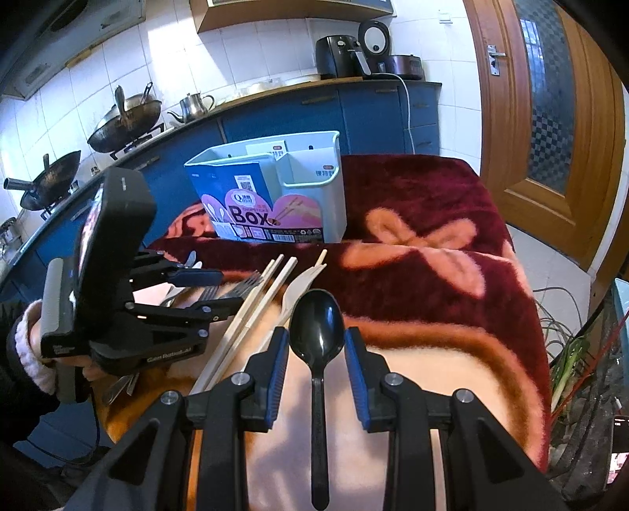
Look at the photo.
<question>Distance, the kettle @ (193, 104) to point (443, 149), in inches?</question>
<answer>Approximately 55.7 inches</answer>
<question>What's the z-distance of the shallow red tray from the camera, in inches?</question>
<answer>Not in frame</answer>
<question>Please identify which of point (362, 168) and the black spoon is nearest the camera.</question>
<answer>The black spoon</answer>
